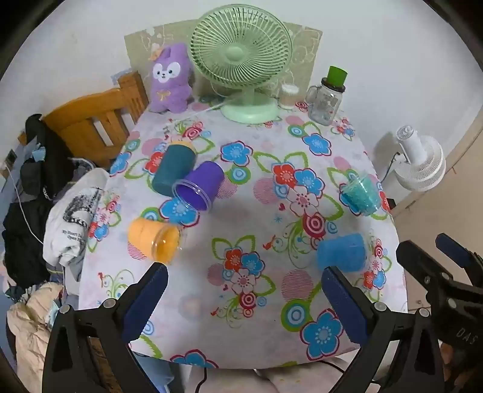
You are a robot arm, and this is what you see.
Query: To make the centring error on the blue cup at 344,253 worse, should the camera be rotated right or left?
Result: left
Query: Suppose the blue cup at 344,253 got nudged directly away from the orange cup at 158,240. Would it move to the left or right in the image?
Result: right
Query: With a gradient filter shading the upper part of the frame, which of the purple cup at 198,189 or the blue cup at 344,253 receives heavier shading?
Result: the purple cup
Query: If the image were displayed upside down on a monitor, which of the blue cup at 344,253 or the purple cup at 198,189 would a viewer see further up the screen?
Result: the blue cup
